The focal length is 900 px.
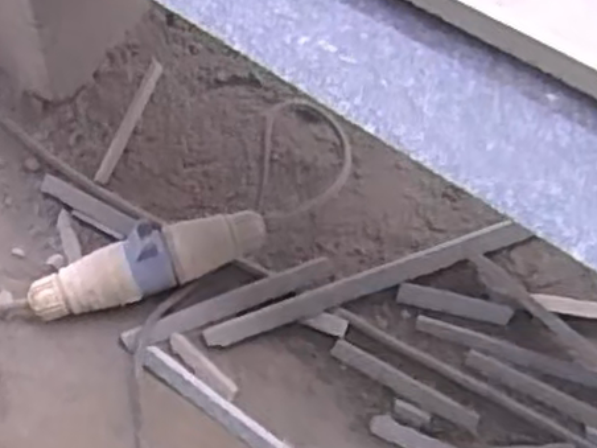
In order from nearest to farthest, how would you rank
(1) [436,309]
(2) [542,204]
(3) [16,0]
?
1. (2) [542,204]
2. (3) [16,0]
3. (1) [436,309]

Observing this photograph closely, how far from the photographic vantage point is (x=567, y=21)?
594mm

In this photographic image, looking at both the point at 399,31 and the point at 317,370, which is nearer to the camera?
the point at 399,31

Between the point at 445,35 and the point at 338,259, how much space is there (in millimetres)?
248

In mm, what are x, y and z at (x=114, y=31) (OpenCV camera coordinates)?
(-172, -180, 847)

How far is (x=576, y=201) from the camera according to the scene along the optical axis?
0.558 meters

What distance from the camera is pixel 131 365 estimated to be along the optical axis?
729mm

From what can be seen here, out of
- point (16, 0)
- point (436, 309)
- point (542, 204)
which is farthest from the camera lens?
point (436, 309)

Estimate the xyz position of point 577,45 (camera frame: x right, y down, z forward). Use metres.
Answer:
(0.166, -0.106, 0.586)

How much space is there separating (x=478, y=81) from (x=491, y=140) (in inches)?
1.80

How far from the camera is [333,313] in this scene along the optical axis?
0.762 m

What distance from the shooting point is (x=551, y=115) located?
58.4 centimetres

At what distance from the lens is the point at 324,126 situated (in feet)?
2.792

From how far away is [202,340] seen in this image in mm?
738

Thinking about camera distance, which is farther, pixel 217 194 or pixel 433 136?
pixel 217 194

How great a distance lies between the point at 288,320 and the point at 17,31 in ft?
1.070

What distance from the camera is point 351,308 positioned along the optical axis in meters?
0.769

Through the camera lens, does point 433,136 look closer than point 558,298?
Yes

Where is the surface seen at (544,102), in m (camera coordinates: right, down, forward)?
(0.149, -0.073, 0.588)

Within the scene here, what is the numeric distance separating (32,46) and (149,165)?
0.483 ft

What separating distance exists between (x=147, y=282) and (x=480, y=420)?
0.290 metres

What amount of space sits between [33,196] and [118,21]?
0.584 ft

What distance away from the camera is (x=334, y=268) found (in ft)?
2.555
